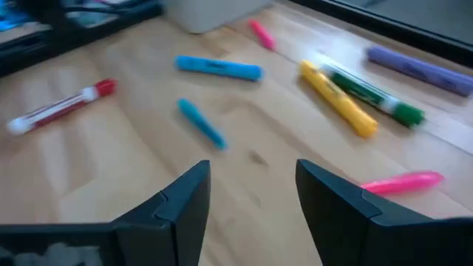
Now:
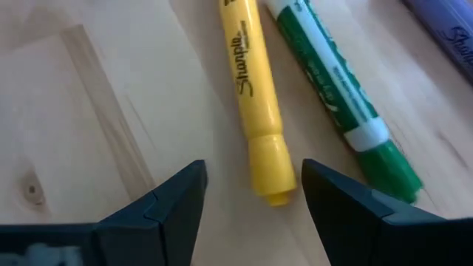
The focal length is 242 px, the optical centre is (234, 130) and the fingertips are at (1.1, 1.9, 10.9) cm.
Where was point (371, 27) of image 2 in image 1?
[365, 73]
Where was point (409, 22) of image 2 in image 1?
[383, 68]
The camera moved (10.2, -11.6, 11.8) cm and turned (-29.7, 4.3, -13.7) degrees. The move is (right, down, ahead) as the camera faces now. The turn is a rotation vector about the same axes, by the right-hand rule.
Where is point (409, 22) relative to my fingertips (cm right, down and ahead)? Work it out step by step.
Same point in image 1: (383, 68)
Lens distortion: small
Without the rotation = (383, 68) rotated by (29.7, -4.3, 13.7) degrees = (425, -42)
Parallax in y = -42 - 22 = -64 px
Pixels from centre = -42 - 130 = -172 px
Depth = (focal length * move down - pixels from centre * move ahead) / parallax = (242 * (-11.6) - (-172) * 11.8) / (-64) = (-2807.2 - (-2029.6)) / (-64) = -777.6 / (-64) = 12.2 cm
Right of the camera ~ 9.0 cm
Down from the camera ~ -5.5 cm
From the fingertips = (right, down, depth) - fingertips = (9.0, -5.5, 12.2) - (1.1, 1.9, 10.9) = (7.9, -7.4, 1.3) cm
Between the fingers? no
